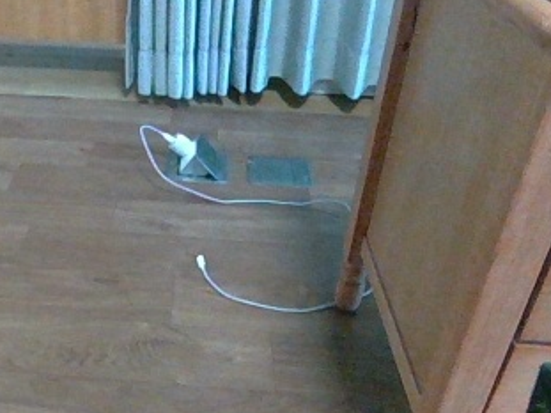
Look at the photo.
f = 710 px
Q: Tell me how far into the scene point (466, 100) sits, measured from the camera. Roughly is fine. Don't use digits.
A: six hundred eleven millimetres
Q: Tell me how far into the scene point (399, 9) sits, measured from the camera. Roughly is fine. Don't use digits.
A: eight hundred twelve millimetres
Q: Tell me how far into the scene point (415, 135) sits, measured from the camera. Roughly is fine. Don't use digits.
A: seven hundred sixty-four millimetres
Q: Tell me how far into the scene point (140, 224) sits, measured from the camera. Roughly is fine. Don't use digits.
A: one thousand one hundred eighty-three millimetres
